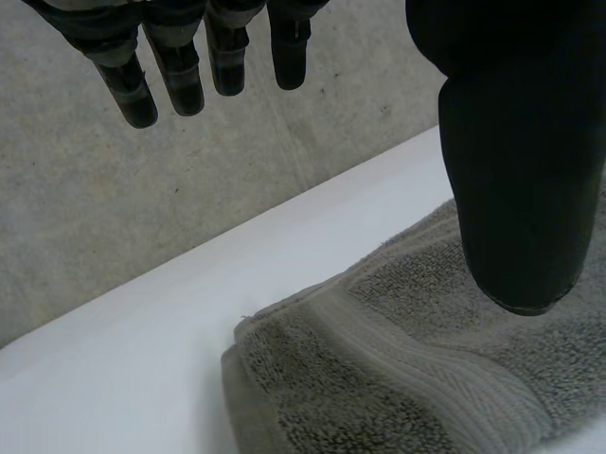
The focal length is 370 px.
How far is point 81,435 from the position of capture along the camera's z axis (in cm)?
28.0

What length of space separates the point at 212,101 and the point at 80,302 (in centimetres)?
38.5

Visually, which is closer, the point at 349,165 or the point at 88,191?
the point at 88,191

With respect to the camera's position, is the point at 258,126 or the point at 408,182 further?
the point at 258,126

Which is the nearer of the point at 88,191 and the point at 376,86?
the point at 88,191

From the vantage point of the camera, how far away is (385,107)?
2.370 feet

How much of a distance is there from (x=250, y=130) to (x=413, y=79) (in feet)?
1.141

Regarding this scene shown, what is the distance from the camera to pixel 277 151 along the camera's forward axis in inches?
25.99

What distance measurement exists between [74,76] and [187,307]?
1.256 feet

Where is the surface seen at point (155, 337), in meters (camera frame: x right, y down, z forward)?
(-0.155, 0.112, 0.387)

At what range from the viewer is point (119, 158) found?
0.570 m

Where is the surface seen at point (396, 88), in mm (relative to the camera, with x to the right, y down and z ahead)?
(180, -277, 723)

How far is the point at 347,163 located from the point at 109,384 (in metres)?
0.532

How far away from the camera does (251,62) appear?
2.017ft

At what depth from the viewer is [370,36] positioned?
2.241ft

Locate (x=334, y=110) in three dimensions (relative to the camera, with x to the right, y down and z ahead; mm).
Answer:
(57, -222, 685)

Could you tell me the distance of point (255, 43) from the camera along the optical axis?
614 millimetres

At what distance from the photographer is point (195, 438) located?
0.232 m

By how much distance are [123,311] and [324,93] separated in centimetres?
48.6

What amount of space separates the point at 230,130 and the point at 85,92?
0.216 meters

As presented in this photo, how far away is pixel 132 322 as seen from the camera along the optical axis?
447 millimetres
